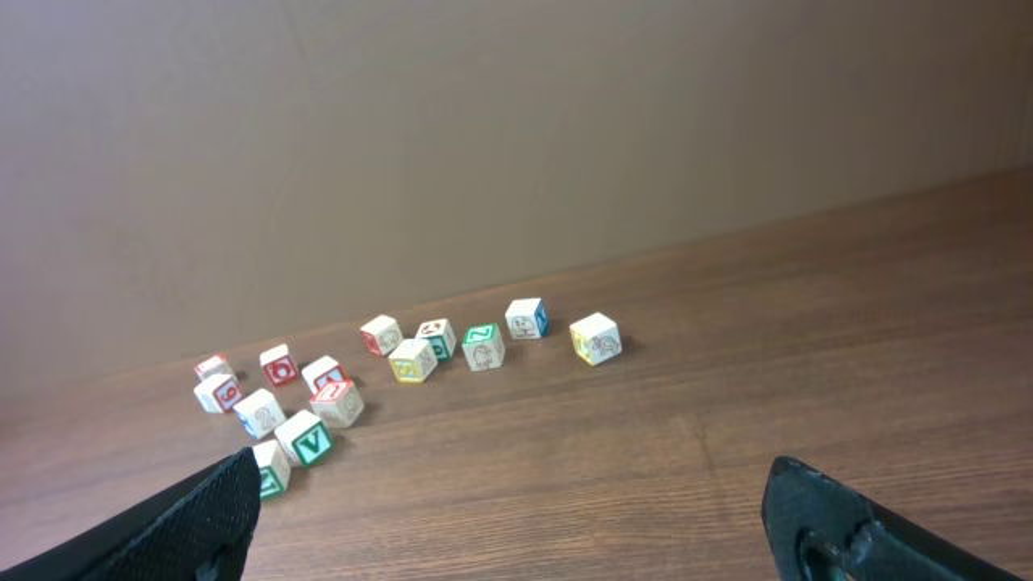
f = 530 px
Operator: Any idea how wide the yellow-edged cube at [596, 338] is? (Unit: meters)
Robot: 0.04 meters
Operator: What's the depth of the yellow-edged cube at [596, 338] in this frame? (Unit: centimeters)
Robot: 44 centimeters
